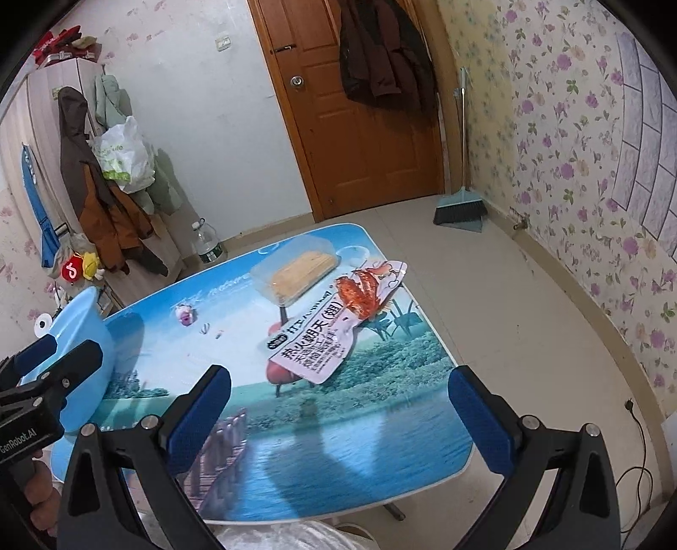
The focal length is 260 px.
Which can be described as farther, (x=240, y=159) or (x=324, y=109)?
(x=240, y=159)

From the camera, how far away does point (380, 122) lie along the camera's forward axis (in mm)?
1278

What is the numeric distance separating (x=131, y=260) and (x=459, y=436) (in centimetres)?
151.4

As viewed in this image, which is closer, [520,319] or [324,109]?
[520,319]

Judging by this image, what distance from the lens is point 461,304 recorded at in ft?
2.968

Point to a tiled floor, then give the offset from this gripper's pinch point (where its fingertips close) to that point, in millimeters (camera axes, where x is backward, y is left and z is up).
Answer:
(529, 339), offset (-581, -659, -134)

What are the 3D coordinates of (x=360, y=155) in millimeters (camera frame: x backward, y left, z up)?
(-1403, -126, 808)

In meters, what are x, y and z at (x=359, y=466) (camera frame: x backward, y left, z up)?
(-0.138, -0.013, -0.113)

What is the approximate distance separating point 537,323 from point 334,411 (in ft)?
3.034

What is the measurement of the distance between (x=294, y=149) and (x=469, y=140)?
3.376 ft

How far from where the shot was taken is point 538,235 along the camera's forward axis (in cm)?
91.8

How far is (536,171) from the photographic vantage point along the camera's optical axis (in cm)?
78.4

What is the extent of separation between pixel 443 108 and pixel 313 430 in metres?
1.644

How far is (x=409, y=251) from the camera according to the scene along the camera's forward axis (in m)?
1.215

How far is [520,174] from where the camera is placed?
0.899 meters

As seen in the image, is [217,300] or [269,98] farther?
[269,98]

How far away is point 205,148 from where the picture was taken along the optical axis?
3.983 ft

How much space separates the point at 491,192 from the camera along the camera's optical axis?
3.957ft
